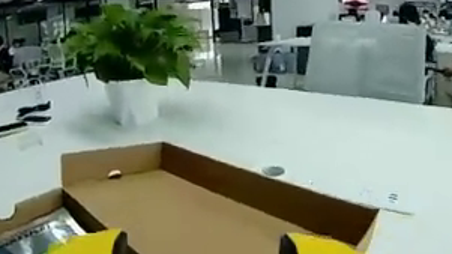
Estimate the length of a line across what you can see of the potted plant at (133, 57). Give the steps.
Physical size ~ 25.8 cm
Opposite edges: (102, 81), (182, 21)
Apparent size = sqrt((182 - 102)**2 + (81 - 21)**2) = 100 px
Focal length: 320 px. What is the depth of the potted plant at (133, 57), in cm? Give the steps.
Depth = focal length * physical size / apparent size = 320 * 25.8 / 100 = 82.6 cm
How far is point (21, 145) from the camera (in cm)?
74.0
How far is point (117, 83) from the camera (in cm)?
79.8
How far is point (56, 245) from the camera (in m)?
0.260
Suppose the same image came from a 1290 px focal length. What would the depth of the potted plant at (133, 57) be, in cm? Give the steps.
Depth = focal length * physical size / apparent size = 1290 * 25.8 / 100 = 332.8 cm
